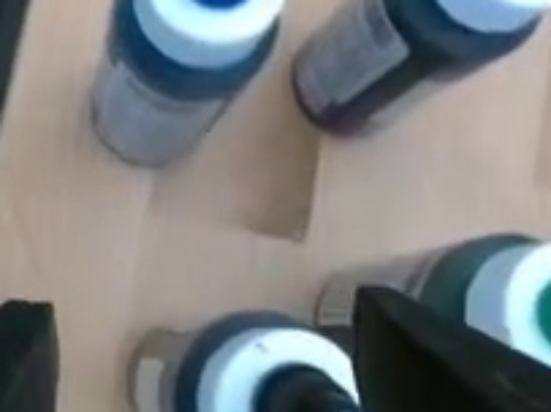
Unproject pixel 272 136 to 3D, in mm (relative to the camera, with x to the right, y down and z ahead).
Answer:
(-2, -20, 261)

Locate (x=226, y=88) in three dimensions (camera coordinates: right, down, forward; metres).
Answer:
(-0.010, -0.024, 0.181)

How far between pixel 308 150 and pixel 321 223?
22 mm

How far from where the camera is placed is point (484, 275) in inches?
6.97

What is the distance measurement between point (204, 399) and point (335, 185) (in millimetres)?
121

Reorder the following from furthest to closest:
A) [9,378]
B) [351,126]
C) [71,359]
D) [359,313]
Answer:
[351,126] → [71,359] → [359,313] → [9,378]

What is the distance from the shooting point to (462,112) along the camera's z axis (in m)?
0.28

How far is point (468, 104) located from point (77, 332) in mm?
135

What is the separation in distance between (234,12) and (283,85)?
0.338 feet

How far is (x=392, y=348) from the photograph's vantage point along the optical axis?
99 mm

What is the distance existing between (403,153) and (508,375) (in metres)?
0.19

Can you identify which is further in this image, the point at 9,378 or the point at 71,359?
the point at 71,359

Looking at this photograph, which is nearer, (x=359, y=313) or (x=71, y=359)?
(x=359, y=313)

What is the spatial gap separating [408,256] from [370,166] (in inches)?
1.12

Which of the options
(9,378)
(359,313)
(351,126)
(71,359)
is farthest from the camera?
(351,126)

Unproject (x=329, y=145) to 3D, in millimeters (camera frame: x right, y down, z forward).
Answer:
(15, -18, 265)

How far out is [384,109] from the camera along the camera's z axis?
0.788 feet

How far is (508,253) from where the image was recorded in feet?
0.58

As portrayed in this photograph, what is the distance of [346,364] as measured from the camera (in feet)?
0.51

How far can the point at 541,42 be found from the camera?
29.0 cm

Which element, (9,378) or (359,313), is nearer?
(9,378)

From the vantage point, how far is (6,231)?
0.773ft

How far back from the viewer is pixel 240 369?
0.15 meters
